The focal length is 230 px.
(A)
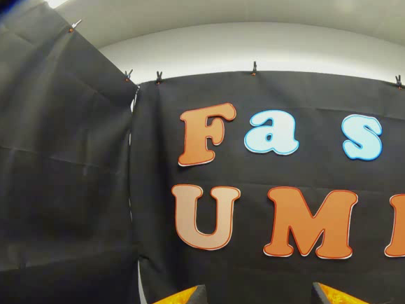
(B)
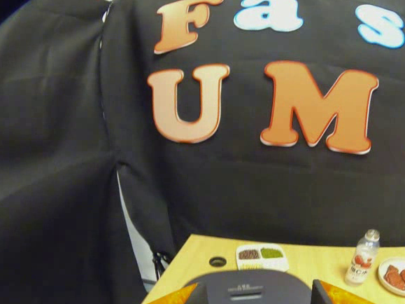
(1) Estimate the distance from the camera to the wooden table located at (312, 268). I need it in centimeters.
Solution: Its depth is about 48.6 centimetres.
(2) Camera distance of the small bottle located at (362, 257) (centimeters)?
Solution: The depth is 34.5 centimetres.
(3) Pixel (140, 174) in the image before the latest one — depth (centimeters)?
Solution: Maybe 97.4 centimetres.
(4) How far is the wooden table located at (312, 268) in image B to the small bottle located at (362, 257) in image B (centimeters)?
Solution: About 18.3 centimetres, straight-line.
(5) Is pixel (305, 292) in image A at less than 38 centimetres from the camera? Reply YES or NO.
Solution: NO.
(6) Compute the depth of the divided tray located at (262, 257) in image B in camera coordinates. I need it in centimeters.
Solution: About 55.3 centimetres.
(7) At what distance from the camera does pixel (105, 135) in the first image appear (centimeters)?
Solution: It's 90.4 centimetres away.
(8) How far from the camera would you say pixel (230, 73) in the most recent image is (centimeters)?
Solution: Looks like 61.3 centimetres.
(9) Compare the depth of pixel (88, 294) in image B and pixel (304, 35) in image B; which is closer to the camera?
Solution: I'd say pixel (304, 35) in image B.
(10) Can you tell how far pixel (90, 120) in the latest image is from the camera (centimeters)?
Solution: Estimated at 74.9 centimetres.
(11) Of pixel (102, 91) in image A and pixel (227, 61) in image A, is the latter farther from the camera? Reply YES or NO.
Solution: YES.
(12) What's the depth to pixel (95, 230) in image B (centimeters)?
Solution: Approximately 74.6 centimetres.
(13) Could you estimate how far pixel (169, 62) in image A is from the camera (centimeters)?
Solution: That's 118.8 centimetres.
